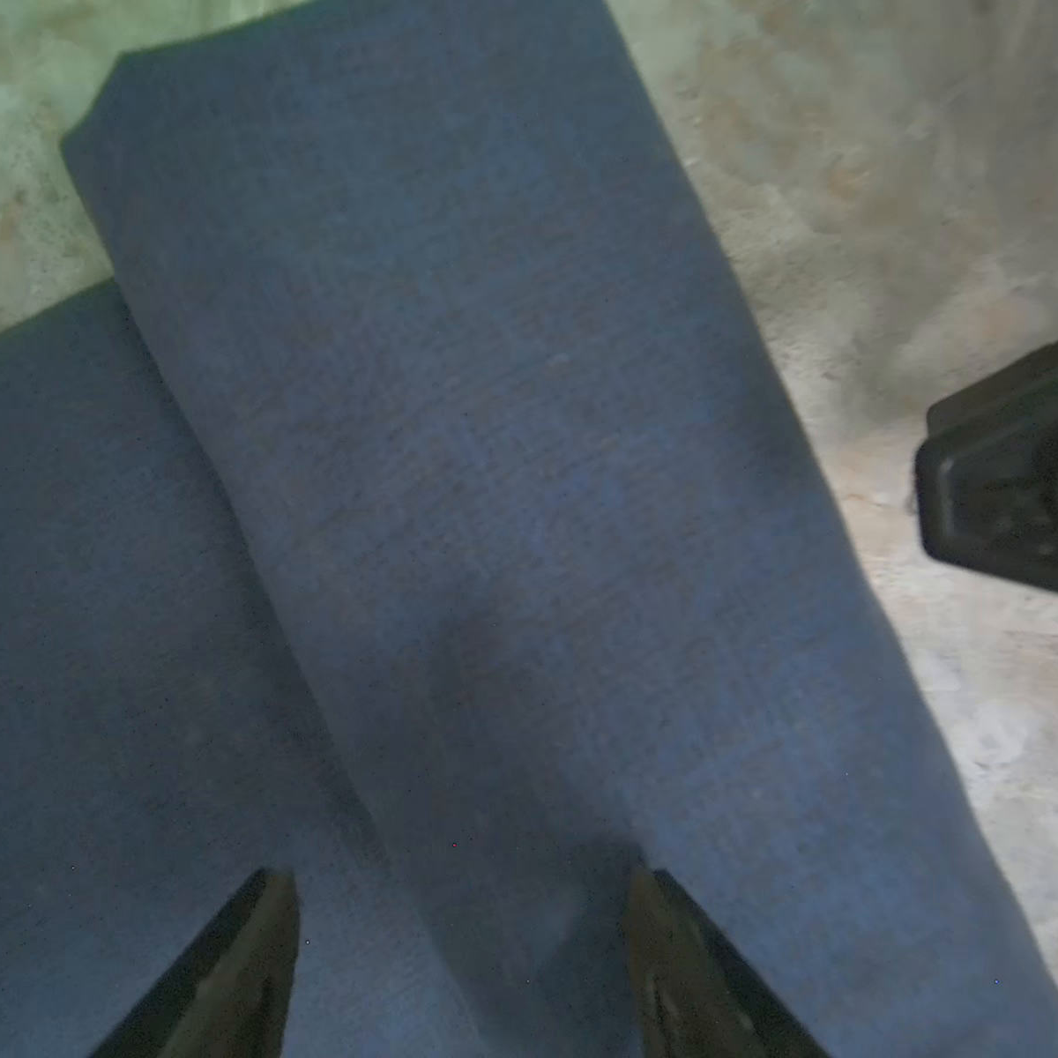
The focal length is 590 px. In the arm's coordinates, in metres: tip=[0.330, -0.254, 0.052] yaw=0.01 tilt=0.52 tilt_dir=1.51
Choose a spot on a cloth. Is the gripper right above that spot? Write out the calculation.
Cloth: pixel (532, 659)
Where the gripper would land: (467, 795)
Gap right in the picture ≈ 0.009 m
Gap up in the picture ≈ 0.032 m
Picture right, in the arm's axes = (cos(yaw), sin(yaw)) = (cos(0.01), sin(0.01)) = (1.000, 0.010)
Picture up, in the arm's axes = (-sin(yaw), cos(yaw)) = (-0.010, 1.000)
Move = gap right * picture right + gap up * picture up = 0.009 * (1.000, 0.010) + 0.032 * (-0.010, 1.000) = (0.009, 0.032) m
Target = tip + move = (0.330, -0.254) + (0.009, 0.032) = (0.339, -0.222) m
Distance to move = sqrt(0.009^2 + 0.032^2) = 0.033 m
Lined up (within 0.02 m)? 0.033 >= 0.02, so no
